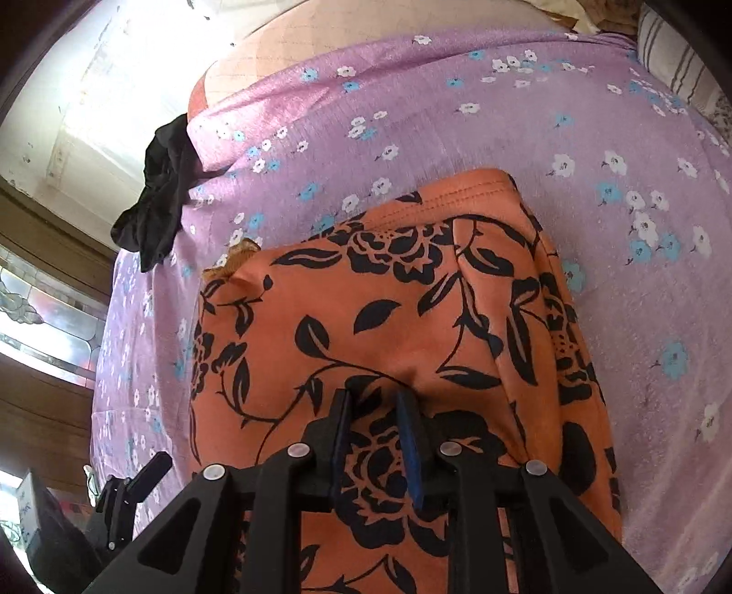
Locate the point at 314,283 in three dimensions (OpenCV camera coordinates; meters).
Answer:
(-0.033, -0.022, 0.160)

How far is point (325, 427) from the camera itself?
0.091m

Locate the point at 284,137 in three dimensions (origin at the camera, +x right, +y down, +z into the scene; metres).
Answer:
(-0.118, -0.250, 0.310)

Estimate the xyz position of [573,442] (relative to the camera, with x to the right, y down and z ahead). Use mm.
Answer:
(79, 48, 81)

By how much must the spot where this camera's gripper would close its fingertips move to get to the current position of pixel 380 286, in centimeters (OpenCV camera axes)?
(0.4, -5.4, 1.0)

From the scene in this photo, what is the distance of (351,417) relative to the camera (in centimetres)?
10.9

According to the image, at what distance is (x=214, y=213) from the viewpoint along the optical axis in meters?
0.338

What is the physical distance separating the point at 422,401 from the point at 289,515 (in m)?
0.068

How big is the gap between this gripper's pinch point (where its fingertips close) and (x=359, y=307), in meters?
0.044

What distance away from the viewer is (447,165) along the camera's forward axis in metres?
0.193

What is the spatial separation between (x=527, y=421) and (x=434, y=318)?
58mm

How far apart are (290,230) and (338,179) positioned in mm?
68

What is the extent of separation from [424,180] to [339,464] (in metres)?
0.201

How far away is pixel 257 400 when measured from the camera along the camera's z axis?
127 mm

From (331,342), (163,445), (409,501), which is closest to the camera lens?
(409,501)

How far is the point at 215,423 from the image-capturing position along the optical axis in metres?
0.132

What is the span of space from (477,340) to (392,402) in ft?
0.139

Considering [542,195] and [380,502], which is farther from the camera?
[542,195]

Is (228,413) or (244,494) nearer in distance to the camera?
(244,494)

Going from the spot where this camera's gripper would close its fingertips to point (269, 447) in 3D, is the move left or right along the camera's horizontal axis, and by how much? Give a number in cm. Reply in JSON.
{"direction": "left", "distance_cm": 4.8}

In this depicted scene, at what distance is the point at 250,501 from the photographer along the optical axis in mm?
63

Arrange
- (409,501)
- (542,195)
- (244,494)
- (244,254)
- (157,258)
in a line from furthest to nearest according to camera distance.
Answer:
(157,258) > (244,254) > (542,195) > (409,501) > (244,494)

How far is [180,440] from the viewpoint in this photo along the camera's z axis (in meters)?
0.209

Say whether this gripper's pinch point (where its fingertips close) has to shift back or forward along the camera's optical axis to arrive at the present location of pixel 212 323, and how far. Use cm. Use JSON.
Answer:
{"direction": "forward", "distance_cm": 4.7}

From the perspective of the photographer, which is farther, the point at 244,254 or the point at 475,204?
the point at 244,254

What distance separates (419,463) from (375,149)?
264 mm

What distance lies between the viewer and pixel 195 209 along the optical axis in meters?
0.369
